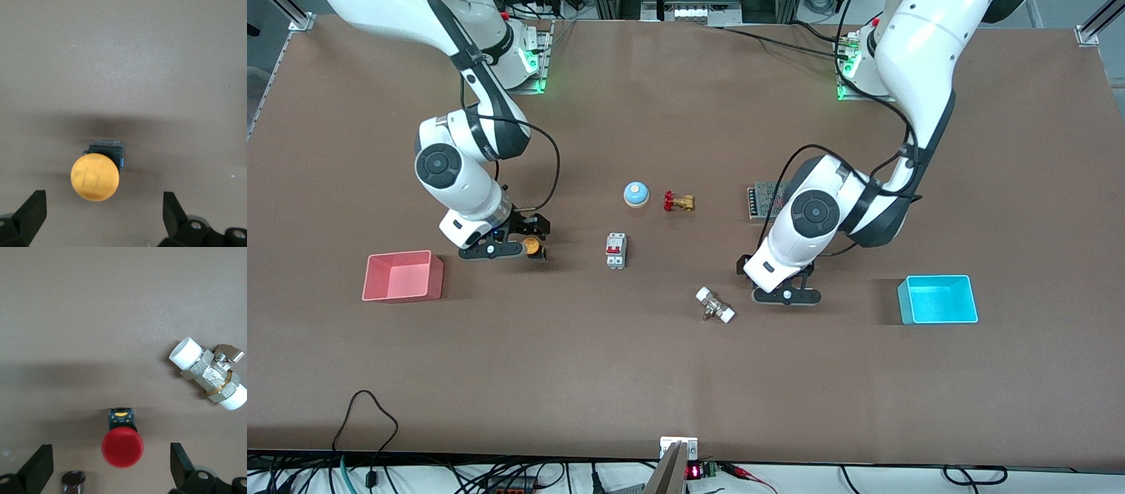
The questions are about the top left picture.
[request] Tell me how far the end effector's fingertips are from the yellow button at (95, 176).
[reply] 2.3 centimetres.
